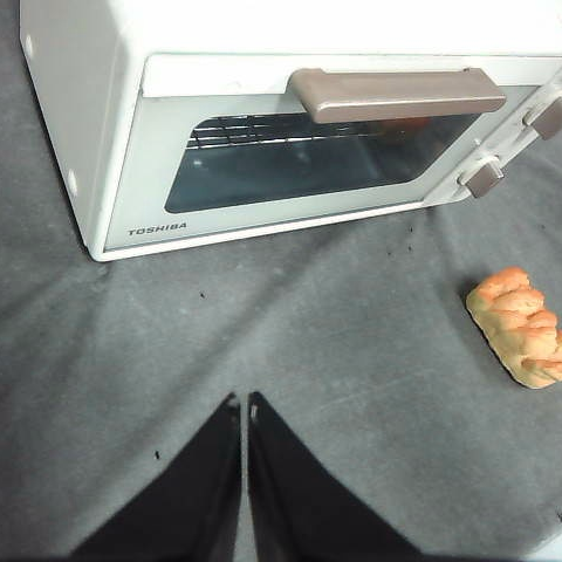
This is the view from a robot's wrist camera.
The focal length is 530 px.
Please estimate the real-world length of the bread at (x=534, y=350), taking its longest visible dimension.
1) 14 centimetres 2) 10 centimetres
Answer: 2
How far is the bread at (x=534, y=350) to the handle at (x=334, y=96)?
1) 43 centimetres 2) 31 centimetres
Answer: 2
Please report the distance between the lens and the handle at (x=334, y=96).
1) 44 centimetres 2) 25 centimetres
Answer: 2
